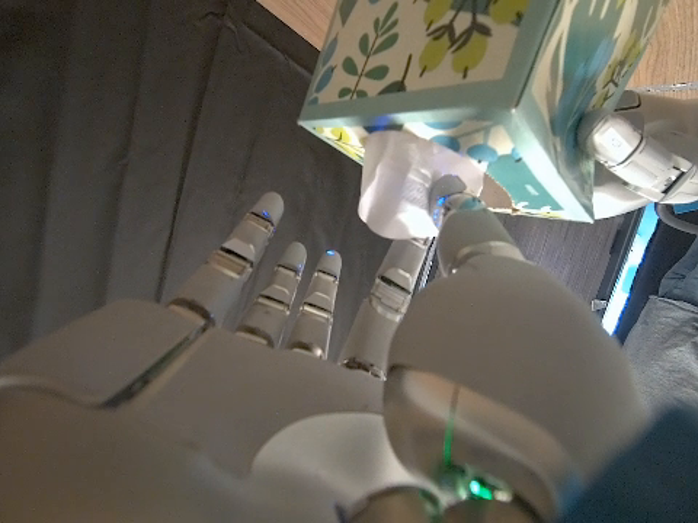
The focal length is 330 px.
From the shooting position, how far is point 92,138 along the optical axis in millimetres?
513

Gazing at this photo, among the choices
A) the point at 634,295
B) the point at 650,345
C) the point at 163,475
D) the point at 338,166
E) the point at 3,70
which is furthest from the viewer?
the point at 634,295

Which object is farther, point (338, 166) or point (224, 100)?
point (338, 166)

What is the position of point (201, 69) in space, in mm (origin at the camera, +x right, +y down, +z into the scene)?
(-258, -312, 588)

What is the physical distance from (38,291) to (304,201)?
1.618ft

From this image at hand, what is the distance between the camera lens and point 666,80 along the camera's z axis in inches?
19.47

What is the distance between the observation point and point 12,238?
1.567 feet

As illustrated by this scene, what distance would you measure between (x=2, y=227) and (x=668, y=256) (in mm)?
2047

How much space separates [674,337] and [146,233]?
1682mm

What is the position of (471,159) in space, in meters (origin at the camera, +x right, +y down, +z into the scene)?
(0.049, -0.037, 0.129)

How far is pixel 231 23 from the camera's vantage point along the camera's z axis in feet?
1.985

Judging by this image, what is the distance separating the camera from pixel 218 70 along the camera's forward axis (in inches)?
23.88

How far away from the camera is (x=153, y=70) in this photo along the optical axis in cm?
54.5

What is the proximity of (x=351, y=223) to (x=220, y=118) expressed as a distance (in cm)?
39.2

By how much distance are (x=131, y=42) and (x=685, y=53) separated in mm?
795

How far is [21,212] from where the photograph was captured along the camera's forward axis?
47.8 cm

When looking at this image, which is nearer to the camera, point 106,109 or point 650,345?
point 106,109

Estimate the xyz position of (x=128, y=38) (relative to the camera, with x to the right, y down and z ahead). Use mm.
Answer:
(-338, -316, 517)

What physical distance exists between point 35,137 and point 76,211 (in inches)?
4.00

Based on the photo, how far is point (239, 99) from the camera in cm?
64.0

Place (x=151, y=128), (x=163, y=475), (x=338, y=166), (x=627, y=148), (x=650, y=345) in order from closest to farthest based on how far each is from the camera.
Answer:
(x=163, y=475) → (x=627, y=148) → (x=151, y=128) → (x=338, y=166) → (x=650, y=345)

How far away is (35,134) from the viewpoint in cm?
47.2

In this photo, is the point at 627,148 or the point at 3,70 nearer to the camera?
the point at 627,148
